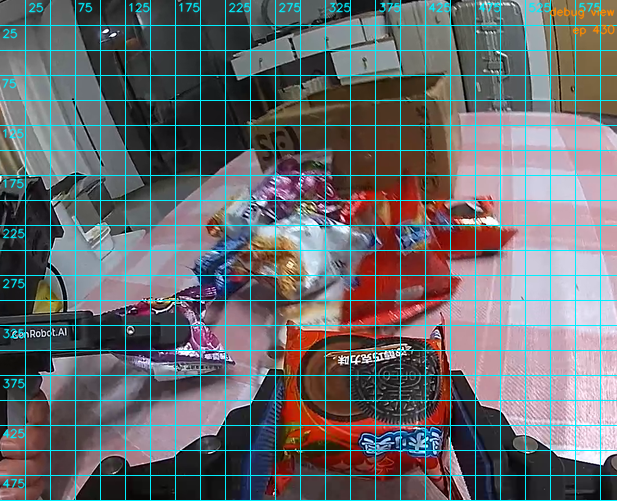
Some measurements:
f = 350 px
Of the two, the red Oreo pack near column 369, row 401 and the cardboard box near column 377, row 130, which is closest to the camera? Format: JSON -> {"result": "red Oreo pack"}
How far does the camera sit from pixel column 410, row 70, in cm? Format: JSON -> {"result_cm": 190.0}
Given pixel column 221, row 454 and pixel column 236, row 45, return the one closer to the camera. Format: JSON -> {"result": "pixel column 221, row 454"}
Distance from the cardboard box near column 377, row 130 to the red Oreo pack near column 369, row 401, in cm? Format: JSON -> {"result_cm": 29.4}
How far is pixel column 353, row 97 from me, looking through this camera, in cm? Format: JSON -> {"result_cm": 49.2}
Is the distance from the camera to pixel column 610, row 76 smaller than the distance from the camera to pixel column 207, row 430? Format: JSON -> {"result": false}
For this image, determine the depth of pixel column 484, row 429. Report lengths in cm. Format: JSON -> {"result_cm": 7.0}
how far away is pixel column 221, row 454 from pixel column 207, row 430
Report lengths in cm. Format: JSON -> {"result_cm": 17.2}
